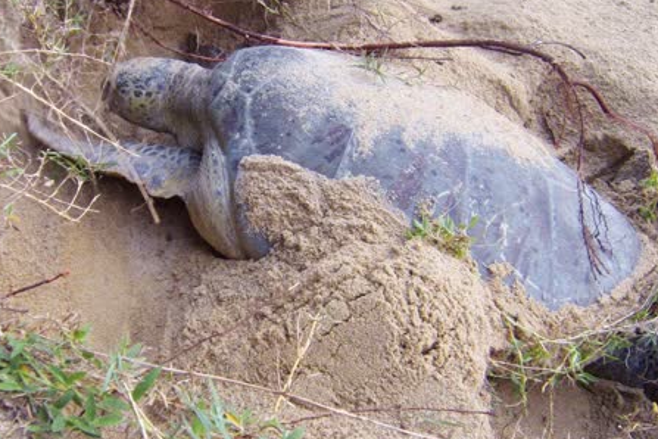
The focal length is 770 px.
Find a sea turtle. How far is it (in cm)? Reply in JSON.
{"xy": [364, 143], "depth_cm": 141.5}
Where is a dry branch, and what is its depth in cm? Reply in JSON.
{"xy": [455, 41], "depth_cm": 160.2}
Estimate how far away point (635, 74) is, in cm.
178.5
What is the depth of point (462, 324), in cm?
121.0
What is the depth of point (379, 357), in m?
1.170
